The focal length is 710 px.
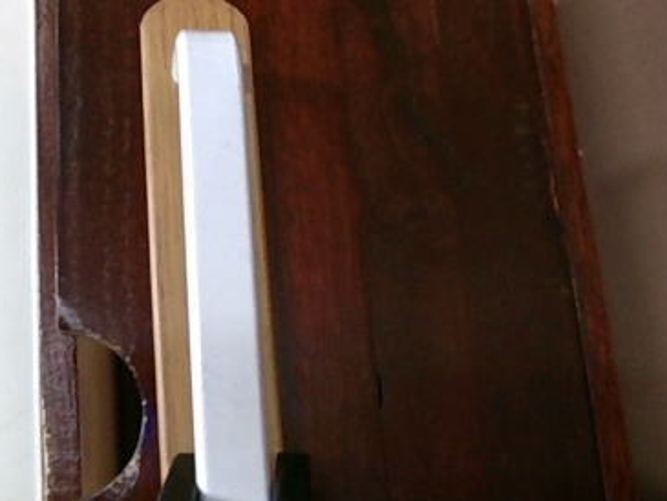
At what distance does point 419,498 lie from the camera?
0.249 metres

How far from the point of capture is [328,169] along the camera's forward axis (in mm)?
186

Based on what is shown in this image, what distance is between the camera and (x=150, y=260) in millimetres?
172

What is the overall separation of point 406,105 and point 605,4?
0.077 metres

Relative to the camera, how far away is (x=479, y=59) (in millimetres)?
275

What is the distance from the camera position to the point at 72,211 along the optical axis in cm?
17.1

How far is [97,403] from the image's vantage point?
0.766 ft

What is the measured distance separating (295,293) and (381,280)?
0.082m

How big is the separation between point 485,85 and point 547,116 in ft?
0.089

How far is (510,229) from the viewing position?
26.8cm

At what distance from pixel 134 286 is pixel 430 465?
13.3 cm

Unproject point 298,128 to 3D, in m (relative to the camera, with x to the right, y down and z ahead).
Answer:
(-0.009, -0.032, 0.186)

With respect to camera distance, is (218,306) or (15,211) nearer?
(218,306)

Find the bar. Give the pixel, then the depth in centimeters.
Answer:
(227, 348), 14.5 centimeters

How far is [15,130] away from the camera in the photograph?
0.242 m

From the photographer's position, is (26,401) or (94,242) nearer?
(94,242)

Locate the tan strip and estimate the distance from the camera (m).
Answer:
(163, 238), 0.164 m

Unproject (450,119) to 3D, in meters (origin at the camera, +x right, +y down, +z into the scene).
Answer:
(0.044, -0.049, 0.269)

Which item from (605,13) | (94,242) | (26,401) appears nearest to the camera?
(94,242)
